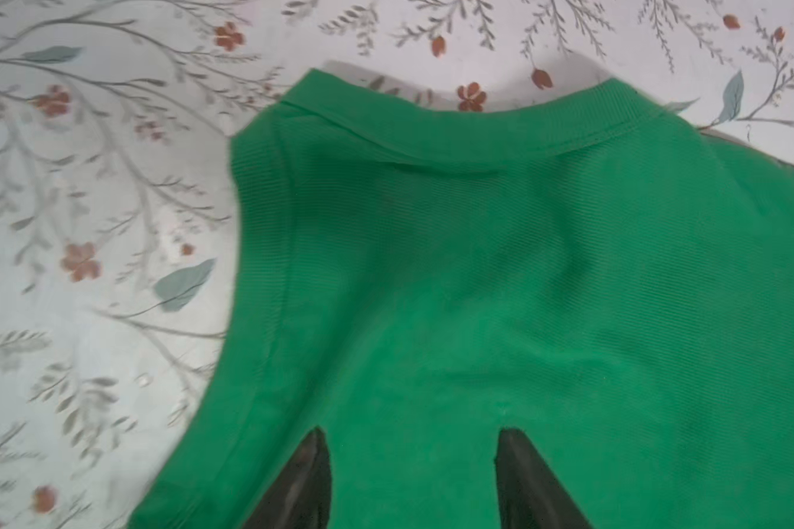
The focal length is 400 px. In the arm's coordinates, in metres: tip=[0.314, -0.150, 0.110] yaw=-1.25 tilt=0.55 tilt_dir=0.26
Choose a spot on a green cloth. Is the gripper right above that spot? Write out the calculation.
Green cloth: pixel (736, 329)
Going straight down, the gripper lands at: (411, 357)
Error right in the picture ≈ 0.164 m
Error up in the picture ≈ 0.011 m
Picture right, in the arm's axes = (cos(yaw), sin(yaw)) = (cos(-1.25), sin(-1.25)) = (0.315, -0.949)
Picture up, in the arm's axes = (-sin(yaw), cos(yaw)) = (0.949, 0.315)
Move = error right · picture right + error up · picture up = 0.164 · (0.315, -0.949) + 0.011 · (0.949, 0.315) = (0.062, -0.152) m
Goal = tip + move = (0.314, -0.150) + (0.062, -0.152) = (0.376, -0.302) m
Length of the move = √(0.062² + (-0.152)²) = 0.164 m
Lined up (within 0.02 m)? 0.164 ≥ 0.02, so no
